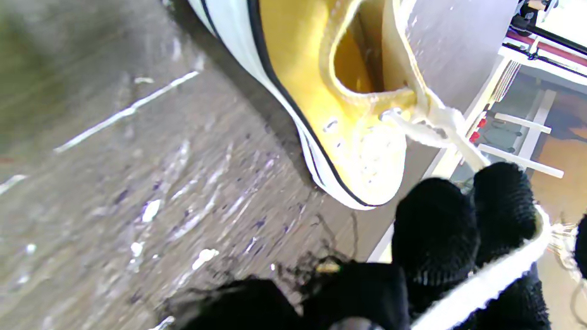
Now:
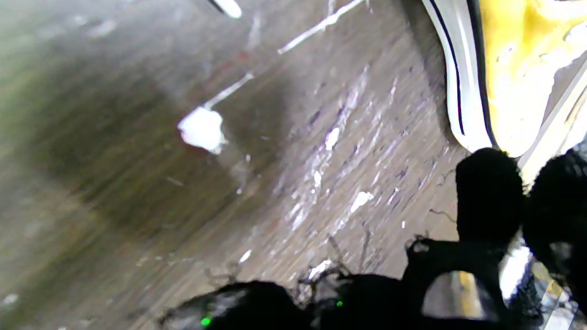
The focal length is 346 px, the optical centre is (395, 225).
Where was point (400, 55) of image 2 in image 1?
[230, 126]
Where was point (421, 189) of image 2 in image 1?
[290, 232]
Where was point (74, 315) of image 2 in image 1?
out of view
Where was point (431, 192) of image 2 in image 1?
[304, 232]
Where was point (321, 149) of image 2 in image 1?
[136, 222]
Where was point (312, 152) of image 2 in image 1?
[125, 227]
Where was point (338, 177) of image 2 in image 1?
[168, 242]
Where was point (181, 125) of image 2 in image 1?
out of view
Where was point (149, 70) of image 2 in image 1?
out of view
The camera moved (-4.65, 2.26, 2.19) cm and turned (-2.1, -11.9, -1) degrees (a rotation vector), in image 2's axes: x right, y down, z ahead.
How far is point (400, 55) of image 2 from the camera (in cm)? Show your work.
Match in image 1: (230, 126)
Lens distortion: small
With the camera's turn undone = (230, 126) rotated by (2.1, 11.9, 1) degrees = (312, 118)
Shift in x = 312 − 400 = -88 px
Pixels from centre = 312 − 395 = -83 px
Depth = (focal length × move right − pixels from centre × move ahead) / shift = (346 × (-4.65) − (-83) × 2.19) / (-88) = (-1608.9 − (-181.77)) / (-88) = -1427.13 / (-88) = 16.2 cm
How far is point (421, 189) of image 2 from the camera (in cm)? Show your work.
Match in image 1: (290, 232)
Lens distortion: small
With the camera's turn undone = (290, 232) rotated by (2.1, 11.9, 1) degrees = (365, 218)
Shift in x = 365 − 421 = -56 px
Pixels from centre = 365 − 395 = -30 px
Depth = (focal length × move right − pixels from centre × move ahead) / shift = (346 × (-4.65) − (-30) × 2.19) / (-56) = (-1608.9 − (-65.7)) / (-56) = -1543.2 / (-56) = 27.6 cm
